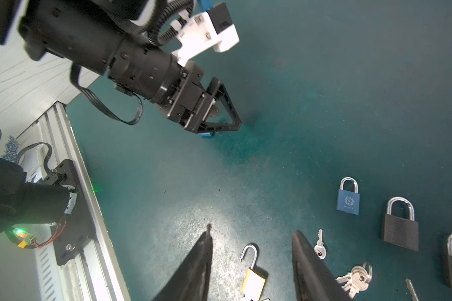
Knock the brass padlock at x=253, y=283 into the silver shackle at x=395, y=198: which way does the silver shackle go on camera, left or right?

right

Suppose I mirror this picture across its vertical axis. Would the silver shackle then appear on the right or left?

left

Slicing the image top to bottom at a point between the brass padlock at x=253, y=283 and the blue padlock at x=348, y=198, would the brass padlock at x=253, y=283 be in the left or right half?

left

